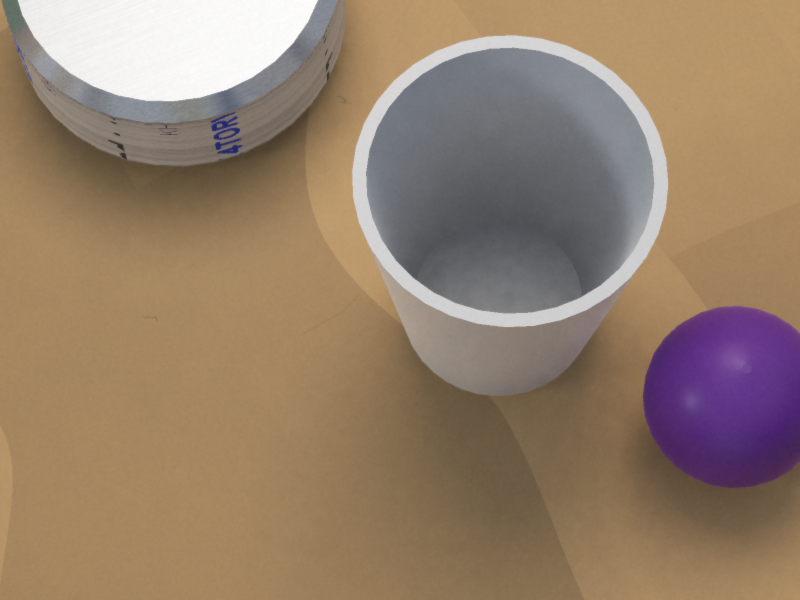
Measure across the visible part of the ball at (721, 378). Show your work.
Physical span ~ 4.2 cm
Edges: (721, 307), (721, 486)
Span in the image = 486 - 307 = 179 px
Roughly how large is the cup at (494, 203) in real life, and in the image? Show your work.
Physical span ~ 7.9 cm
Edges: (406, 331), (594, 59)
Span in the image = sqrt((594 - 406)**2 + (331 - 59)**2) = 331 px
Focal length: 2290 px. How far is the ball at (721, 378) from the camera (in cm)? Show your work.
Distance = focal length * physical span / span in the image = 2290 * 4.2 / 179 = 53.7 cm
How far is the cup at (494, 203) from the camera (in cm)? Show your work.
Distance = focal length * physical span / span in the image = 2290 * 7.9 / 331 = 54.7 cm
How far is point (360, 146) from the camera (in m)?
0.496
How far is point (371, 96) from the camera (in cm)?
59.0
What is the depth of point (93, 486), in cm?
55.5
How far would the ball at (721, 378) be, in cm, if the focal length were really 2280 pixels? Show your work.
Distance = focal length * physical span / span in the image = 2280 * 4.2 / 179 = 53.5 cm
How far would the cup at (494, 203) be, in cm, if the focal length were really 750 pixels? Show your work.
Distance = focal length * physical span / span in the image = 750 * 7.9 / 331 = 17.9 cm
